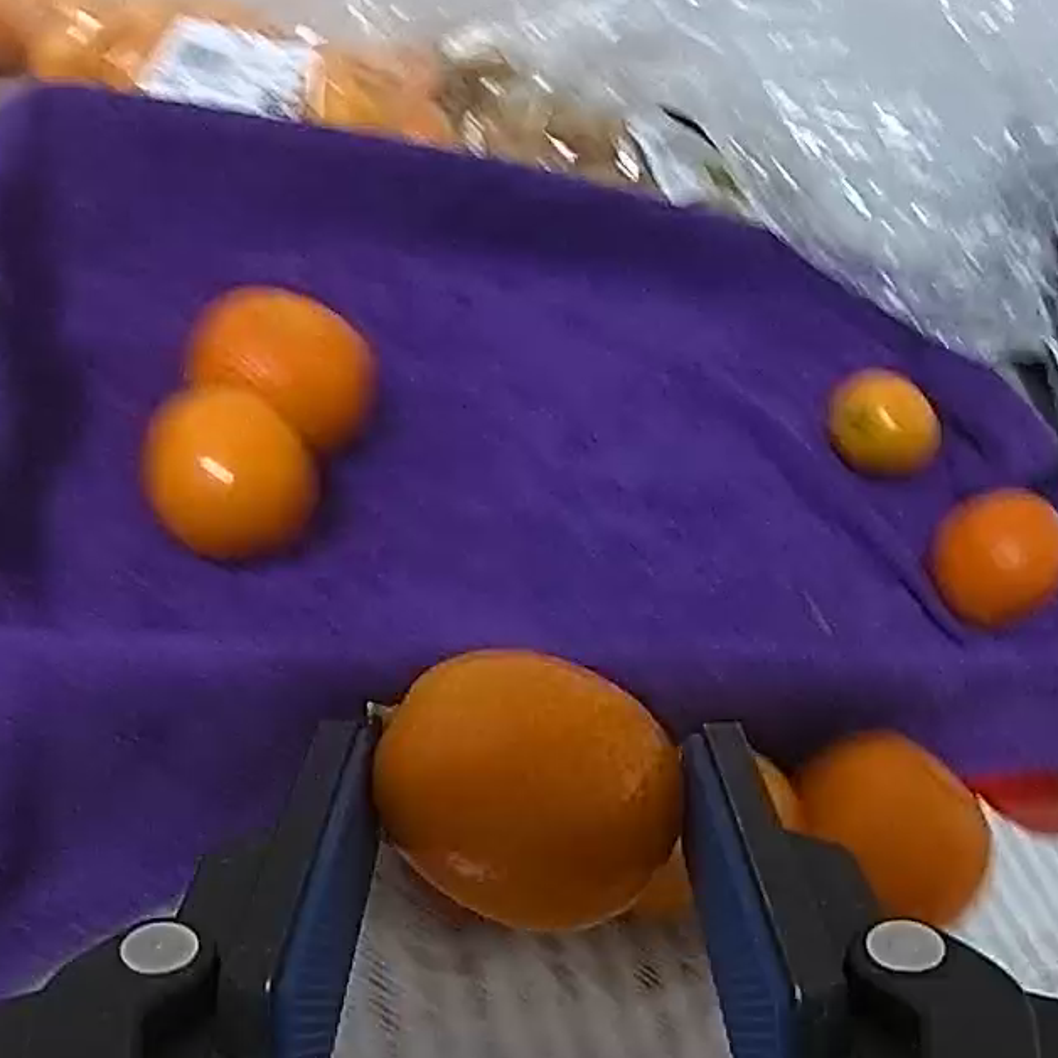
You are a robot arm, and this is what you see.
When the small orange at column 229, row 477 and the larger orange at column 529, row 789 are slid together sideways, which edge of the small orange at column 229, row 477 makes contact, left or right?
A: left
B: right
Answer: B: right
Using a heat-style depth colormap where near is light and far is dark, would the small orange at column 229, row 477 or the larger orange at column 529, row 789 be the darker patch? Pick the small orange at column 229, row 477 or the larger orange at column 529, row 789.
A: the larger orange
B: the small orange
Answer: B: the small orange
A person stands in front of the camera, facing it. Which of their hands, left or right, is nearer to the purple towel at column 5, row 713?
A: right
B: left
Answer: A: right
